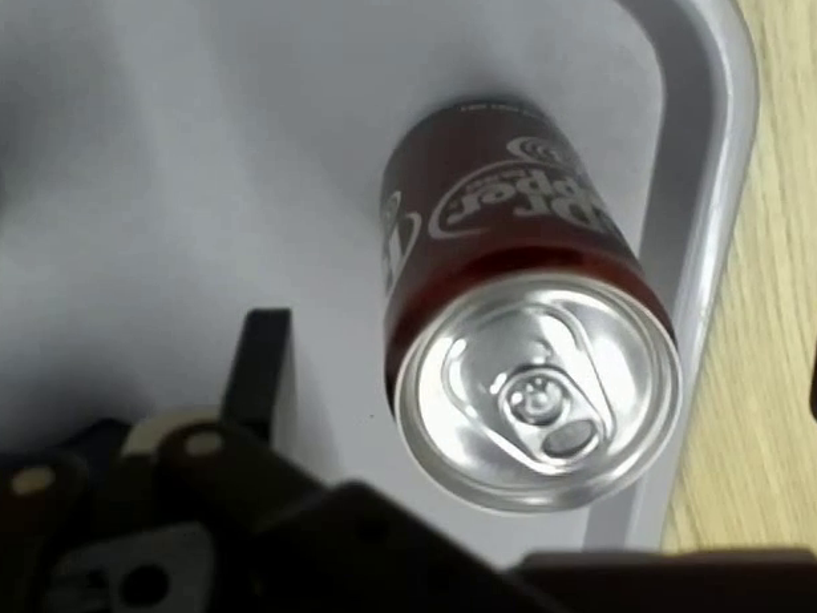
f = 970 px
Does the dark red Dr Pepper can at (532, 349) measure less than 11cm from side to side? Yes
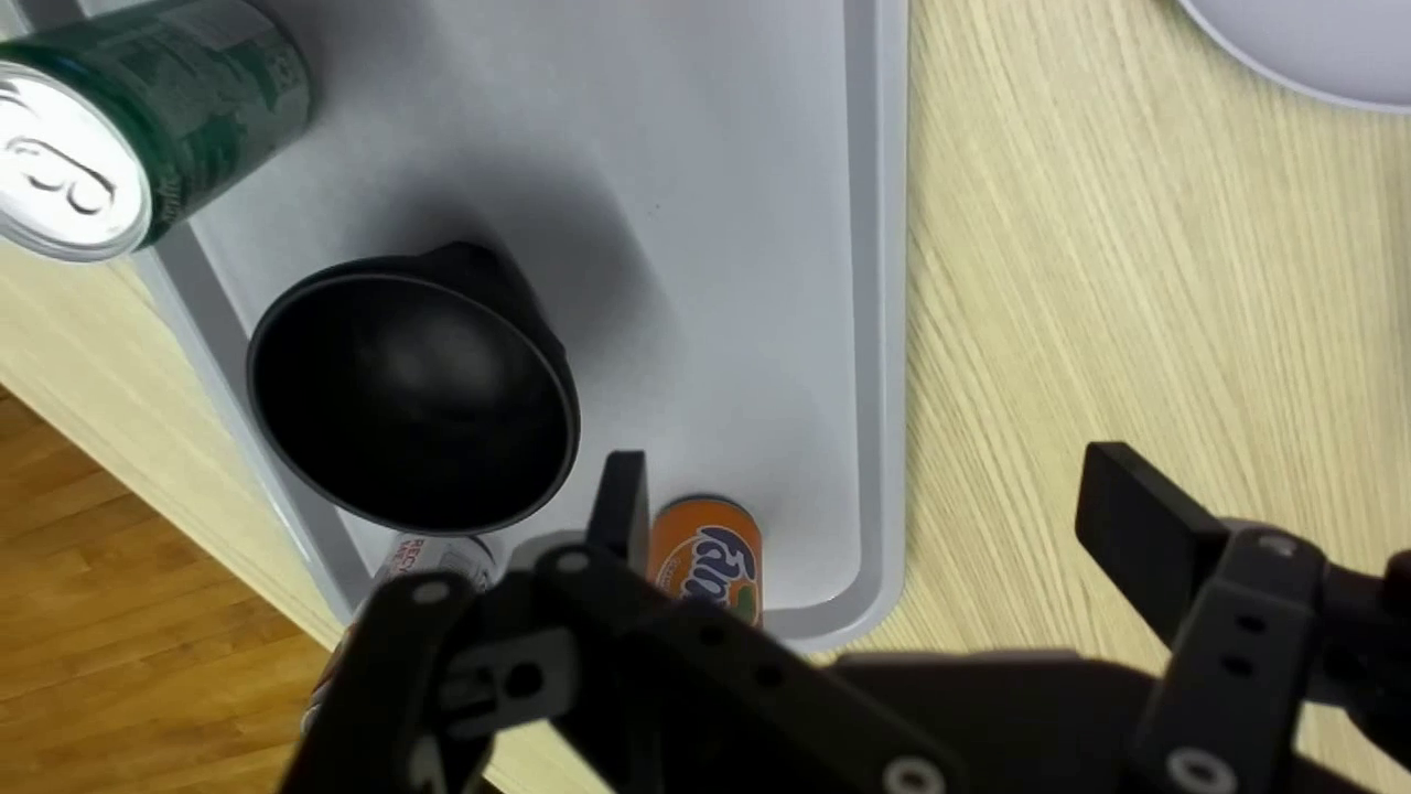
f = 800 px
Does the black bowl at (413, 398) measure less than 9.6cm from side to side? No
